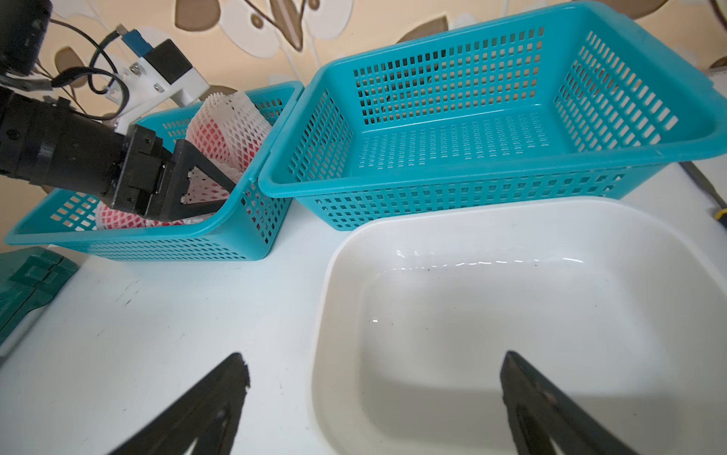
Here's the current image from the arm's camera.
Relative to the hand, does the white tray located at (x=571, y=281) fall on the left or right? Right.
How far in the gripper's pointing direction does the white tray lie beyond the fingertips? 4.4 inches.
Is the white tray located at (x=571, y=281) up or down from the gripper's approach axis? Down.
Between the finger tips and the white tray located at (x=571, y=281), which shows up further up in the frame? The white tray located at (x=571, y=281).
